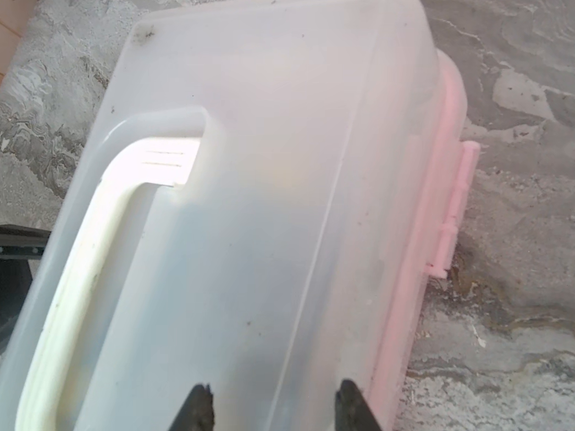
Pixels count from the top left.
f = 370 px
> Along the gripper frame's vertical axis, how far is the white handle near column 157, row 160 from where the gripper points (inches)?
1.4 inches up
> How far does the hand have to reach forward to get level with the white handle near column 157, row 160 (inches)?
2.7 inches
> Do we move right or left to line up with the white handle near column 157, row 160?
left
